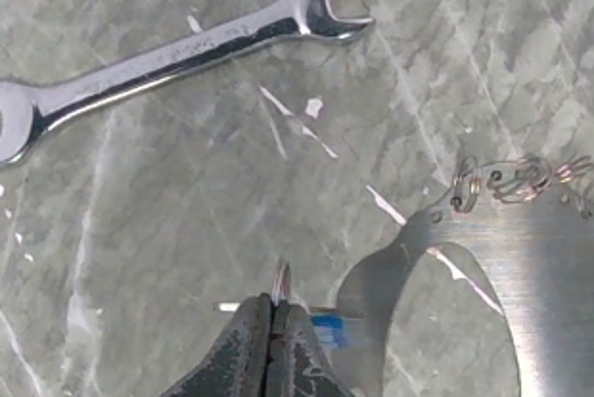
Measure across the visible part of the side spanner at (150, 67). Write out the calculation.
Real size: about 13.7 cm
Edge pixels: (0, 122), (328, 3)
Size in pixels = sqrt((328 - 0)^2 + (122 - 3)^2) = 349 px
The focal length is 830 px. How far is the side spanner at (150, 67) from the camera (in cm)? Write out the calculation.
Distance from the camera = focal length * real size / size in pixels = 830 * 13.7 / 349 = 32.6 cm
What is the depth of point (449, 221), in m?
0.316
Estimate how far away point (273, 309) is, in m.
0.137
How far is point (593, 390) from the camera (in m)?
0.305
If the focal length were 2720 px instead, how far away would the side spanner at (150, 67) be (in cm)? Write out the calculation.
Distance from the camera = focal length * real size / size in pixels = 2720 * 13.7 / 349 = 106.8 cm
